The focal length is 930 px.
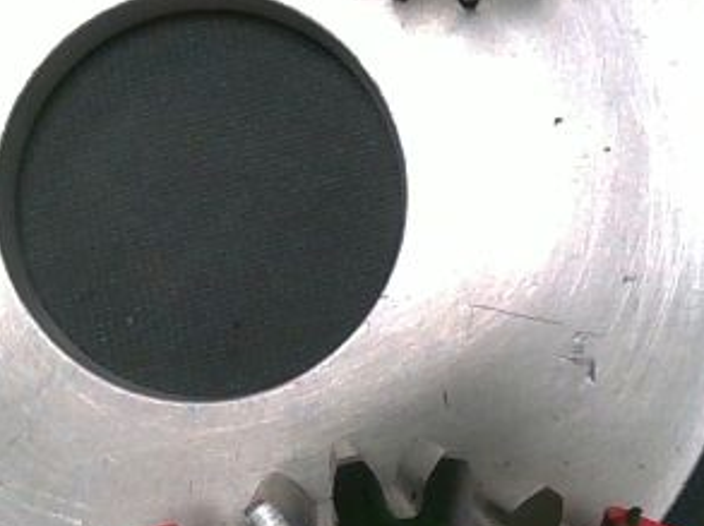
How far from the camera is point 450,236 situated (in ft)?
0.384

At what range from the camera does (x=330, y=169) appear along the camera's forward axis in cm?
12.4

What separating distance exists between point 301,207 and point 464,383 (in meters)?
0.032

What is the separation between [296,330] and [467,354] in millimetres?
23

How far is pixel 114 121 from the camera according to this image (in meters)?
0.123

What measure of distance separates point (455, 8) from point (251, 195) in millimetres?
35

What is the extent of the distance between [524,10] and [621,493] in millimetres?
61

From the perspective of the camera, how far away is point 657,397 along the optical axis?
4.41 inches

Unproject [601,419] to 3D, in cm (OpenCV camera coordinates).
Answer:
(3.0, 1.9, 11.2)

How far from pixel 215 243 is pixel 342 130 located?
2.3cm

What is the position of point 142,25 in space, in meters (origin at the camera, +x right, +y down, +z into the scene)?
(-0.028, -0.032, 0.123)

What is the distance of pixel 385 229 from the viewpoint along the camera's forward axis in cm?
12.3

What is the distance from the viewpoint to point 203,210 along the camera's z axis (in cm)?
12.3

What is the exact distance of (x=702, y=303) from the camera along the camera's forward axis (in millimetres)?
114

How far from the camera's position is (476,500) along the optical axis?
8.4cm

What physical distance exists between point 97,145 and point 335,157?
0.104 feet

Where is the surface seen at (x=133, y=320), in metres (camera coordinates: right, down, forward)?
(-0.029, 0.008, 0.121)

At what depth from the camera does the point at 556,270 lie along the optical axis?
11.5 cm
